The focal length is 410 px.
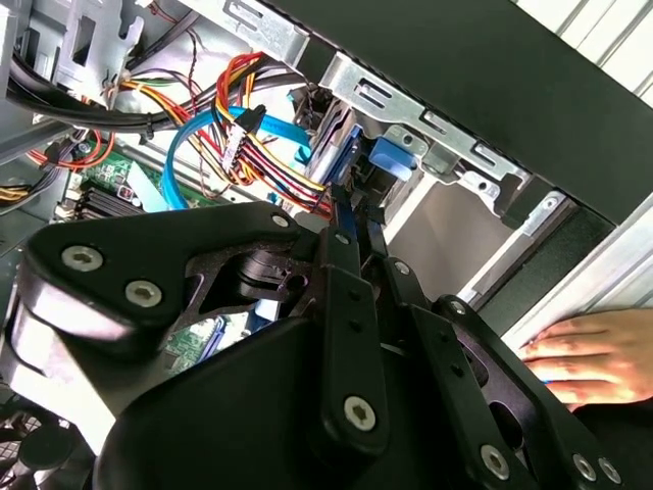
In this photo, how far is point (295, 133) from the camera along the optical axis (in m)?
0.205

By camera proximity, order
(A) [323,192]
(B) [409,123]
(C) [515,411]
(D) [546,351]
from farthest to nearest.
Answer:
1. (D) [546,351]
2. (A) [323,192]
3. (B) [409,123]
4. (C) [515,411]

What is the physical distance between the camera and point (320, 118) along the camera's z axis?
26.4 cm

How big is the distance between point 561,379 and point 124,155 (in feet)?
1.425

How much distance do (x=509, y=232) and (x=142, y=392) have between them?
148mm

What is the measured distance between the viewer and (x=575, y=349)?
37.3 cm

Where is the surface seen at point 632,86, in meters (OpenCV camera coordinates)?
(0.227, -0.116, 0.295)

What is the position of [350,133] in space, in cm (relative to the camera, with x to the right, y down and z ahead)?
(1.0, -4.5, 16.5)

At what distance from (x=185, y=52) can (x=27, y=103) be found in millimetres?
120

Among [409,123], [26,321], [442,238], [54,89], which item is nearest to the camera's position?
[26,321]

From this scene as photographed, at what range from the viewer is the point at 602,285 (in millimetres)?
380

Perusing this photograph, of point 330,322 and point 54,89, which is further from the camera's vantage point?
point 54,89

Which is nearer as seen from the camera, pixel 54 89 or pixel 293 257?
pixel 293 257

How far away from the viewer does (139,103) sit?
11.74 inches

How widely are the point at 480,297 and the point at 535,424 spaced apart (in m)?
0.090

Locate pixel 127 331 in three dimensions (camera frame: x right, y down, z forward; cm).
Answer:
(-3.2, 1.4, 6.4)

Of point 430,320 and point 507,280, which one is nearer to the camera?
point 430,320

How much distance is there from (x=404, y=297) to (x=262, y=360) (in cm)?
5.1

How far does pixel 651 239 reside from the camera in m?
0.355

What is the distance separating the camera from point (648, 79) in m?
0.292

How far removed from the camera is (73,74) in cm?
23.7

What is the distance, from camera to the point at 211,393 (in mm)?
63

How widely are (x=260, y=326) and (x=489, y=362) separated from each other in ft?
0.390
